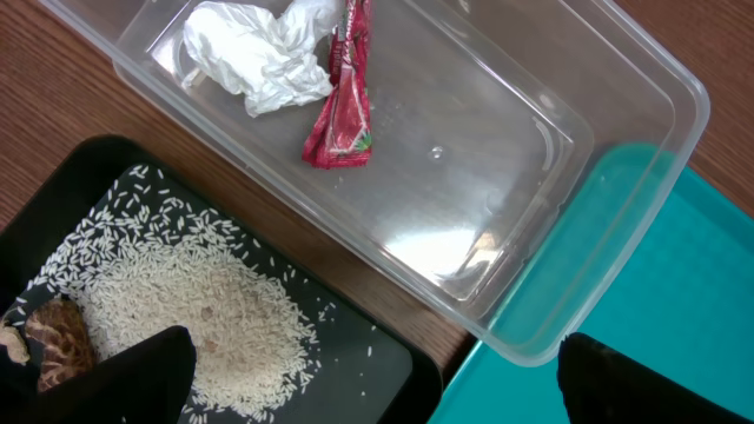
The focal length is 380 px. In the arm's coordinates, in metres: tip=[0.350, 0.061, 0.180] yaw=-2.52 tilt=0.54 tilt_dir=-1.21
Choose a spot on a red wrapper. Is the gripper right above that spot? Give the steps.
Red wrapper: at (338, 141)
Spot straight below the gripper: (337, 276)
Offset right in the picture ≈ -0.002 m
Offset up in the picture ≈ 0.091 m
Picture right, in the arm's axes = (cos(yaw), sin(yaw)) = (cos(-2.52), sin(-2.52)) = (-0.813, -0.582)
Picture up, in the arm's axes = (-sin(yaw), cos(yaw)) = (0.582, -0.813)
Move = offset right * picture right + offset up * picture up = -0.002 * (-0.813, -0.582) + 0.091 * (0.582, -0.813) = (0.055, -0.073) m
Goal = tip + move = (0.350, 0.061) + (0.055, -0.073) = (0.405, -0.012) m
Distance to move = sqrt(0.055^2 + (-0.073)^2) = 0.091 m
Lined up (within 0.02 m)? 0.091 >= 0.02, so no
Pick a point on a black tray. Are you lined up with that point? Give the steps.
Black tray: at (98, 164)
Spot straight below the gripper: (337, 276)
Offset right in the picture ≈ -0.154 m
Offset up in the picture ≈ 0.073 m
Picture right, in the arm's axes = (cos(yaw), sin(yaw)) = (cos(-2.52), sin(-2.52)) = (-0.813, -0.582)
Picture up, in the arm's axes = (-sin(yaw), cos(yaw)) = (0.582, -0.813)
Move = offset right * picture right + offset up * picture up = -0.154 * (-0.813, -0.582) + 0.073 * (0.582, -0.813) = (0.168, 0.030) m
Goal = tip + move = (0.350, 0.061) + (0.168, 0.030) = (0.518, 0.091) m
Distance to move = sqrt(0.168^2 + 0.030^2) = 0.171 m
Lined up (within 0.02 m)? 0.171 >= 0.02, so no
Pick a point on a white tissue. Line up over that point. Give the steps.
White tissue: at (250, 48)
Spot straight below the gripper: (337, 276)
Offset right in the picture ≈ -0.056 m
Offset up in the picture ≈ 0.136 m
Picture right, in the arm's axes = (cos(yaw), sin(yaw)) = (cos(-2.52), sin(-2.52)) = (-0.813, -0.582)
Picture up, in the arm's axes = (-sin(yaw), cos(yaw)) = (0.582, -0.813)
Move = offset right * picture right + offset up * picture up = -0.056 * (-0.813, -0.582) + 0.136 * (0.582, -0.813) = (0.125, -0.078) m
Goal = tip + move = (0.350, 0.061) + (0.125, -0.078) = (0.475, -0.017) m
Distance to move = sqrt(0.125^2 + (-0.078)^2) = 0.147 m
Lined up to begin with (within 0.02 m)? 0.147 >= 0.02, so no
